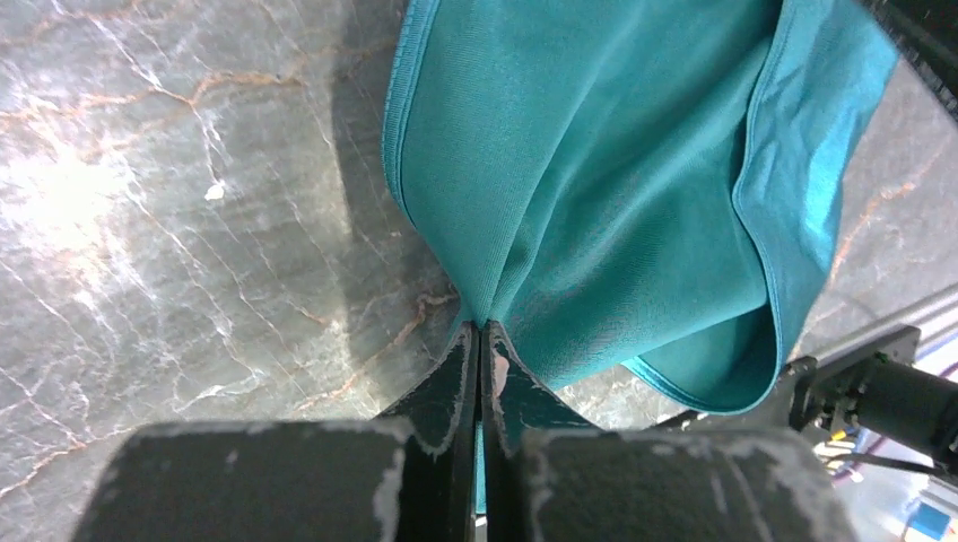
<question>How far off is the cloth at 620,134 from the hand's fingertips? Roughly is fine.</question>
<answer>118mm</answer>
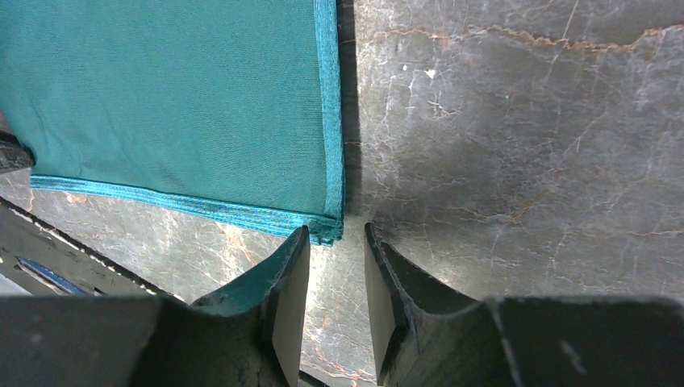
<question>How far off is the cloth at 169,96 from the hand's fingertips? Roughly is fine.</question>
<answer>103mm</answer>
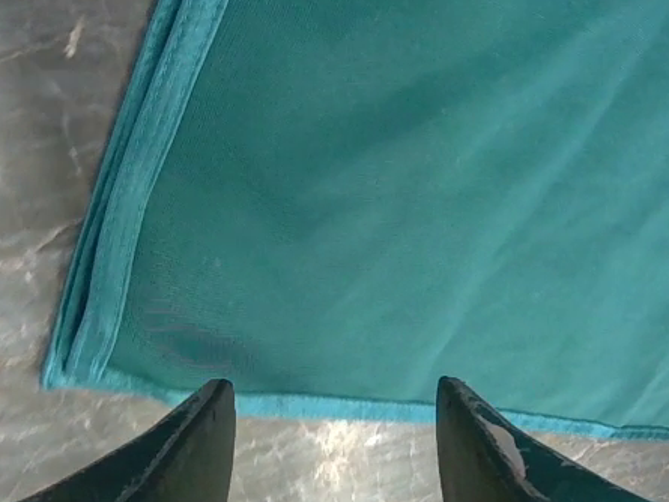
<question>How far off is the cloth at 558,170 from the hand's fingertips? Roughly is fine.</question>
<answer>105mm</answer>
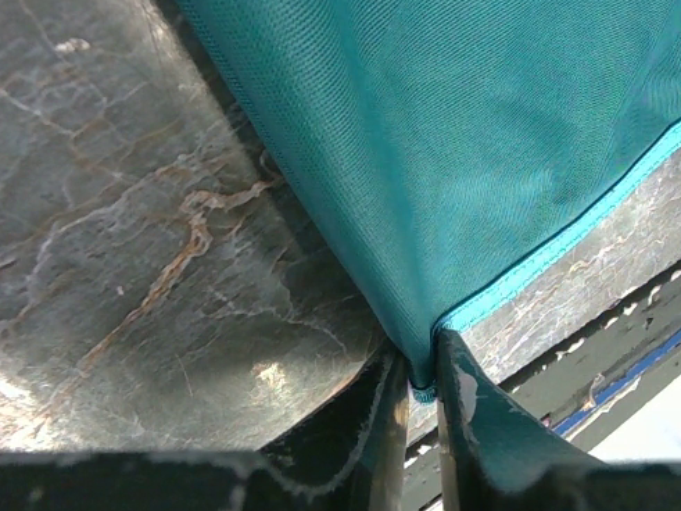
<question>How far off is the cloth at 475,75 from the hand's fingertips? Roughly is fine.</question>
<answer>67mm</answer>
